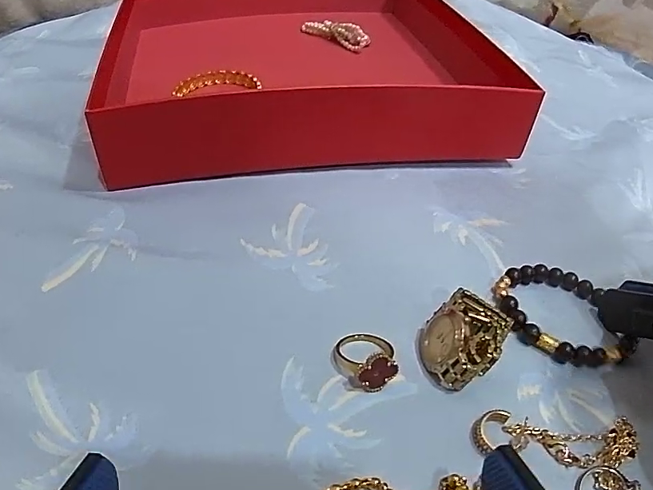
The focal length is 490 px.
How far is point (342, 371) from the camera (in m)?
0.17
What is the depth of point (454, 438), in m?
0.15
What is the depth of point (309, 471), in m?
0.14
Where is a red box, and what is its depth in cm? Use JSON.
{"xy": [431, 93], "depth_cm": 22.1}
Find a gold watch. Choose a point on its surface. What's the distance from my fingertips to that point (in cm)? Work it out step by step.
Where the fingertips would meet: at (295, 442), depth ~ 13.1 cm
Gold watch: at (462, 338), depth ~ 15.4 cm
Ahead = object depth - fingertip depth = 15.4 - 13.1 = 2.3 cm
Right of the fingertips ~ 5.4 cm
Down from the fingertips ~ -2.7 cm
Total distance = sqrt(ahead**2 + right**2 + down**2) = sqrt(2.3**2 + 5.4**2 + (-2.7)**2) = 6.5 cm
